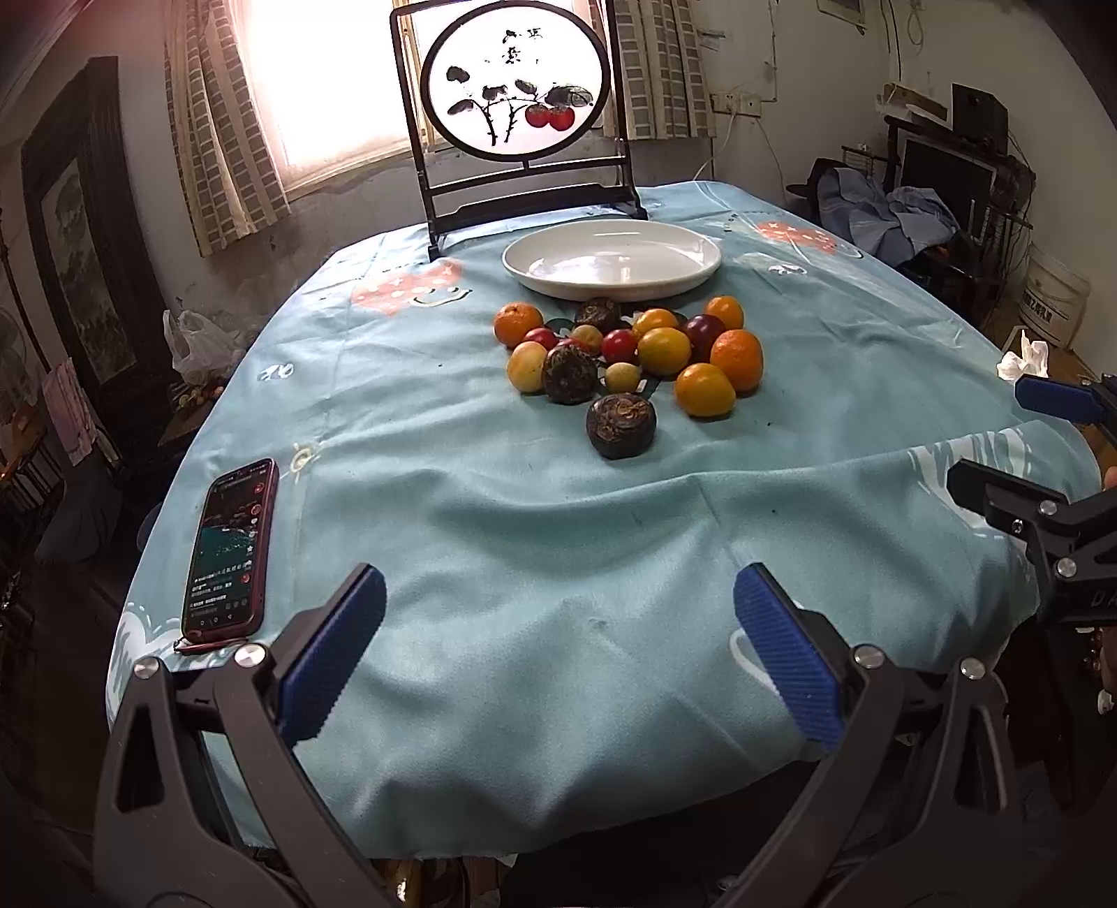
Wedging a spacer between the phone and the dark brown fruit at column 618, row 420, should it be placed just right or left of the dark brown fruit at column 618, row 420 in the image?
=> left
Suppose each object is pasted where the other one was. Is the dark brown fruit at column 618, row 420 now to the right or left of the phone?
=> left
